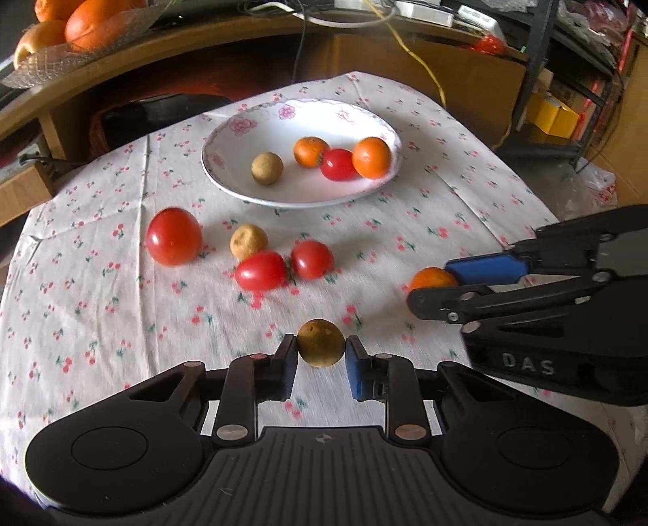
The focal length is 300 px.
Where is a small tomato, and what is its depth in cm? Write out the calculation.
Location: (338, 164)
Edges: (332, 148), (342, 182)
Size in the image = √((342 − 332)² + (182 − 148)²) = 35 px
True size ≈ 3.0 cm
Distance = focal length × true size ÷ size in the image = 300 × 3.0 ÷ 35 = 25.7 cm
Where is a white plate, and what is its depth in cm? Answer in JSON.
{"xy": [242, 134], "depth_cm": 28.6}
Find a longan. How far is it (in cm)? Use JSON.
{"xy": [321, 343], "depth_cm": 14.4}
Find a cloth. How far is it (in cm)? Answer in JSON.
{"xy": [101, 307], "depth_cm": 18.7}
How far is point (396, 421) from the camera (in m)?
0.07
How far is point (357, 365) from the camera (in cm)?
11.1
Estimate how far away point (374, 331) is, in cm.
19.0
